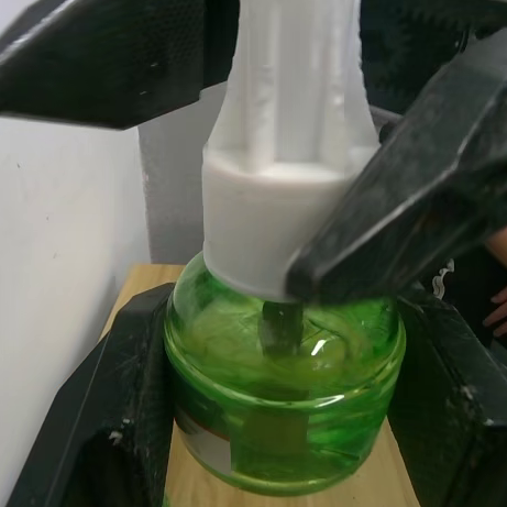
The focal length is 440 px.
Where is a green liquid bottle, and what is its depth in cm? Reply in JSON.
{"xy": [284, 387], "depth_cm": 6.3}
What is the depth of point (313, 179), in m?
0.053
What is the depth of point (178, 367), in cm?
6.8
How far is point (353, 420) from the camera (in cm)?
6.7
